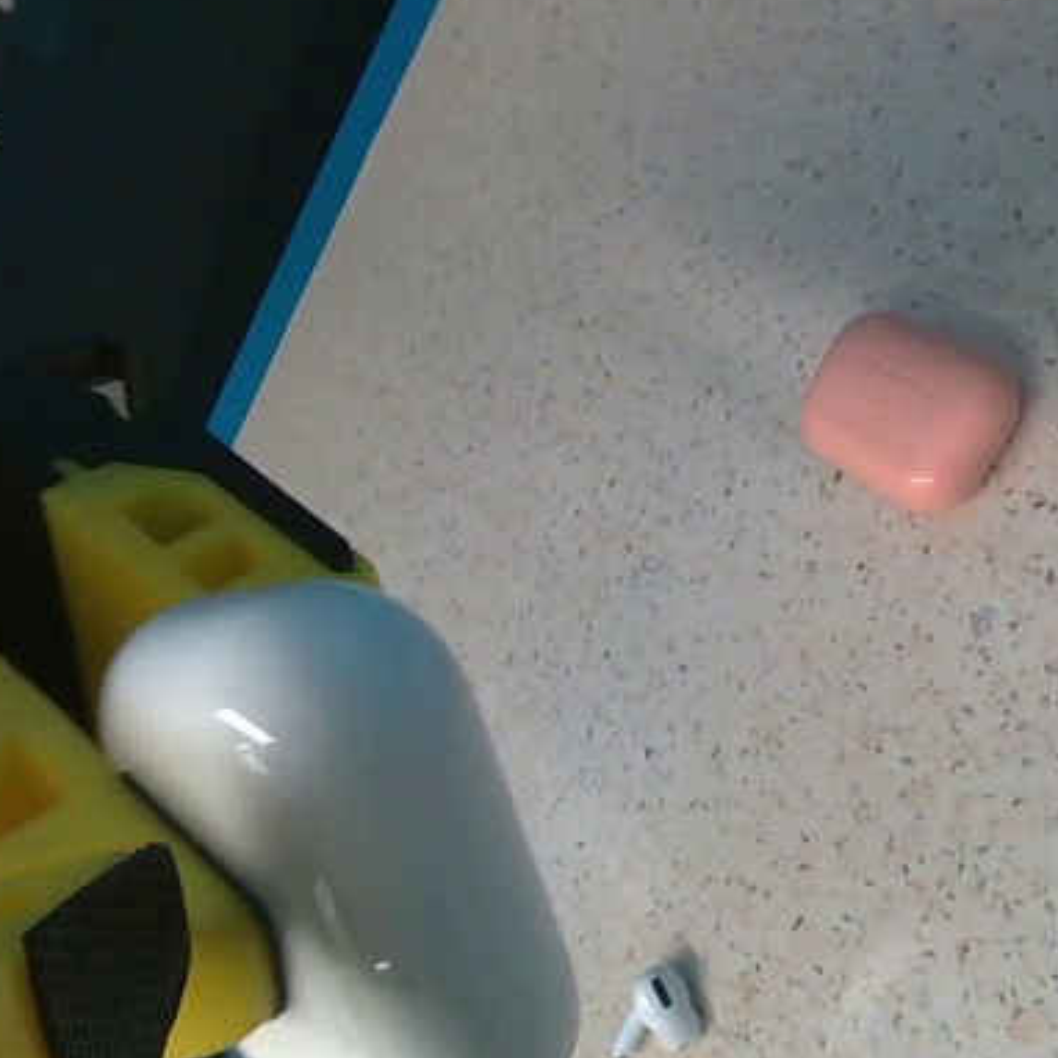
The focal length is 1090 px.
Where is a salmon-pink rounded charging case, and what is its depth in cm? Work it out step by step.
Position in the image: (912, 411)
Edge pixels: (869, 483), (950, 338)
Size in pixels = √((950 − 869)² + (483 − 338)²) = 166 px
Physical size ≈ 4.3 cm
Depth = focal length × physical size / size in pixels = 1090 × 4.3 / 166 = 28.2 cm
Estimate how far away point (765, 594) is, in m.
0.326
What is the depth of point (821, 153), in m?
0.357
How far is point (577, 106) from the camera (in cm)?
46.6
